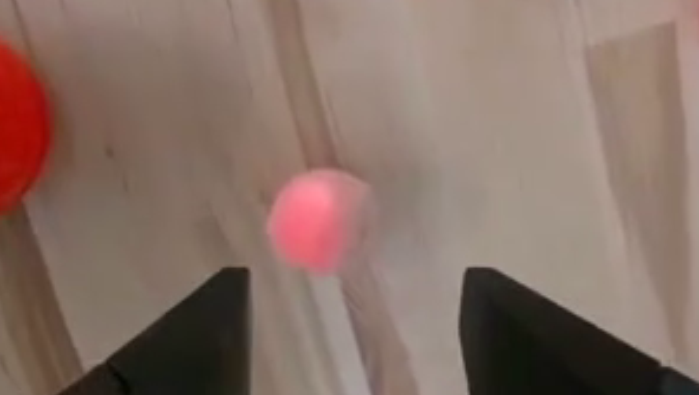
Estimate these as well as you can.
Question: depth from camera for pixel (36, 74)
a) 11.1 cm
b) 45.3 cm
c) 22.4 cm
Answer: c

Question: Quick one: depth of pixel (371, 258)?
a) 12.8 cm
b) 48.2 cm
c) 24.9 cm
d) 6.6 cm
Answer: c

Question: Tell me the distance from the viewpoint to pixel (537, 60).
a) 13.4 cm
b) 24.3 cm
Answer: b

